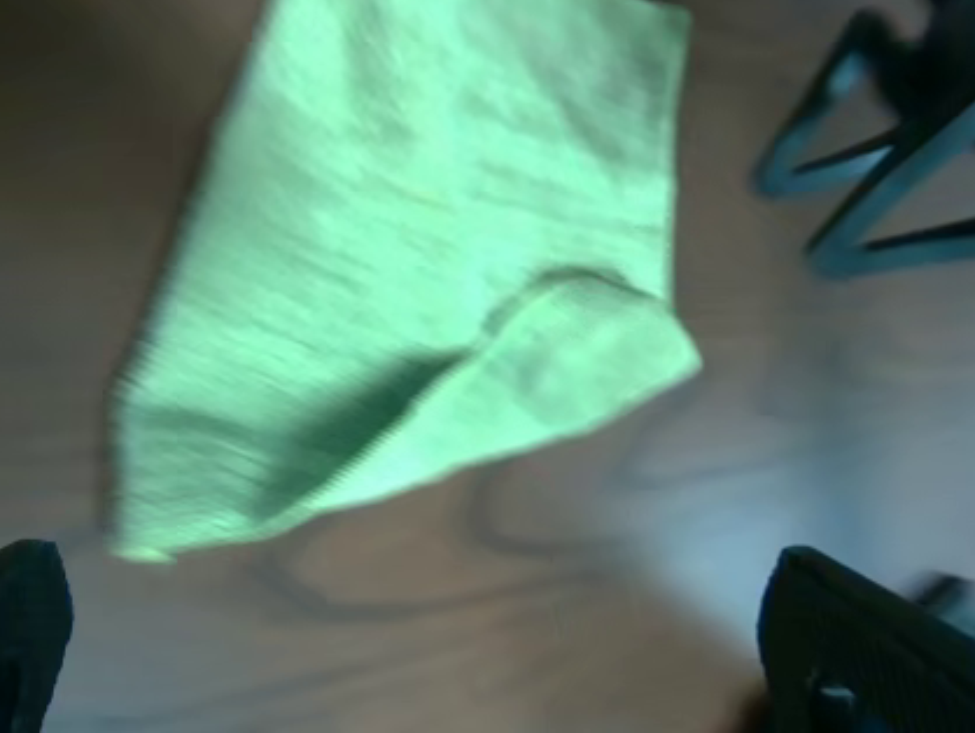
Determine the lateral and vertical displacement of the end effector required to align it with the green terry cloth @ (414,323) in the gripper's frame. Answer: Shift 0.4 centimetres right and 7.0 centimetres down.
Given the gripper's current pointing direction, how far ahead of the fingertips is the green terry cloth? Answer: 21.2 centimetres along the approach axis.
